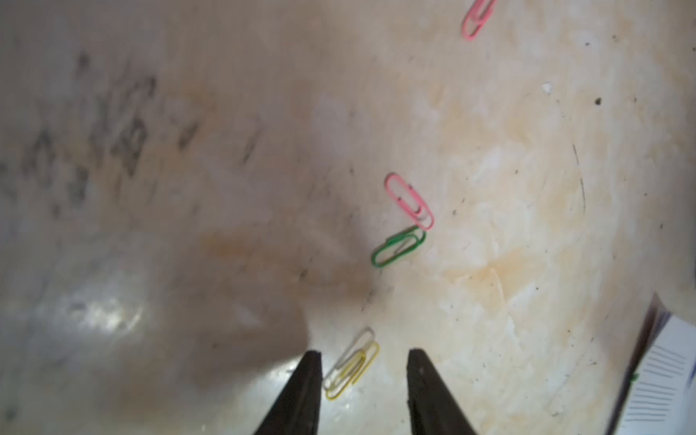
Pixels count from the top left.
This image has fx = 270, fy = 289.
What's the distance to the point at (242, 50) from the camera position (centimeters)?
I'd estimate 8.0 cm.
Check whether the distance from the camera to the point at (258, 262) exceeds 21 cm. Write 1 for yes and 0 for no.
0
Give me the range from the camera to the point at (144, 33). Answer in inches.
I'd estimate 2.8 in.
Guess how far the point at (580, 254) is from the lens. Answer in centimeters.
That's 17.3 cm.
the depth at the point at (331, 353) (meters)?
Somewhere near 0.109 m.
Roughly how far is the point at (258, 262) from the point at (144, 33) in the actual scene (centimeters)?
roughly 6.7 cm
